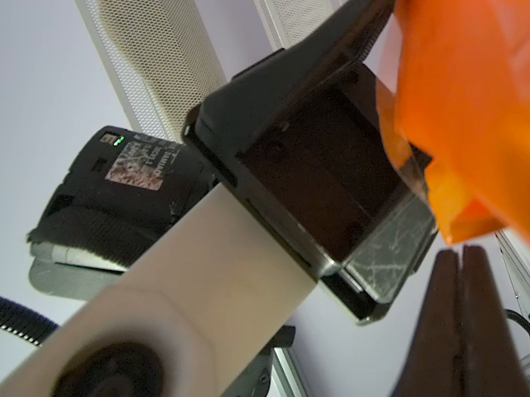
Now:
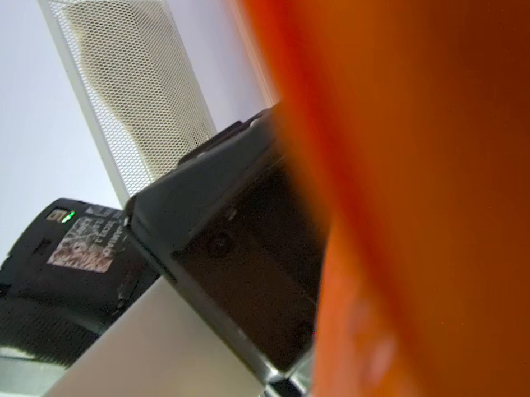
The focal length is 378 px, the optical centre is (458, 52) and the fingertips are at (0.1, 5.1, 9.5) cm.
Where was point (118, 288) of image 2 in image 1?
[169, 205]
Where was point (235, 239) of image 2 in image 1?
[289, 148]
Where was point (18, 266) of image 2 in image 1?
[79, 180]
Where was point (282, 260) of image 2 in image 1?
[333, 171]
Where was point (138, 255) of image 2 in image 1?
[188, 175]
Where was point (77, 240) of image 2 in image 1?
[130, 160]
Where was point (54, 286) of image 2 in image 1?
[112, 199]
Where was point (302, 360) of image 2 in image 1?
[356, 250]
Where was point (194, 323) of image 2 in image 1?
[249, 224]
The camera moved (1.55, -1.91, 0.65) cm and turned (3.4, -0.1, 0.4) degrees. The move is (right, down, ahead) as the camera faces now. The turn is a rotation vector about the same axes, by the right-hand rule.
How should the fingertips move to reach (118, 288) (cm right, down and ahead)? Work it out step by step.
Match in image 1: (169, 205)
Lens distortion: small
Corrected for the turn = (169, 205) rotated by (-3.4, 0.1, -0.4) degrees = (164, 234)
Parallax in y = 234 - 288 = -54 px
Pixels from centre = 234 - 52 = 182 px
Depth = (focal length * move down - pixels from centre * move ahead) / parallax = (378 * (-1.91) - 182 * 0.65) / (-54) = (-721.98 - 118.3) / (-54) = -840.28 / (-54) = 15.6 cm
Right of the camera: about -14.1 cm
Down from the camera: about 9.1 cm
From the fingertips = (right, down, depth) - fingertips = (-14.1, 9.1, 15.6) - (0.1, 5.1, 9.5) = (-14.2, 4.0, 6.1) cm
Would the fingertips close on that exact spot? no
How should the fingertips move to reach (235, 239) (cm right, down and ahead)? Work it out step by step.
Match in image 1: (289, 148)
Lens distortion: small, but non-square pixels can throw off triangulation
Estimated depth: about 13.1 cm
Right of the camera: about -7.7 cm
Down from the camera: about 6.0 cm
From the fingertips = (right, down, depth) - fingertips = (-7.7, 6.0, 13.1) - (0.1, 5.1, 9.5) = (-7.8, 0.9, 3.6) cm
Would the fingertips close on that exact spot? no
